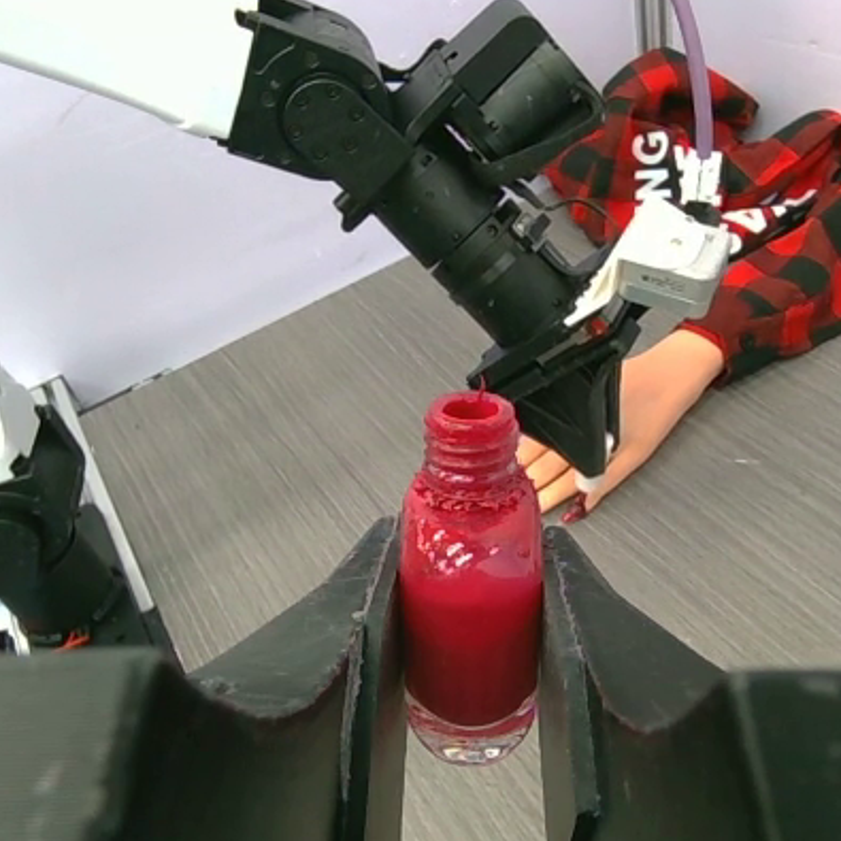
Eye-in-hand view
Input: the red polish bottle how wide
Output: About 19mm
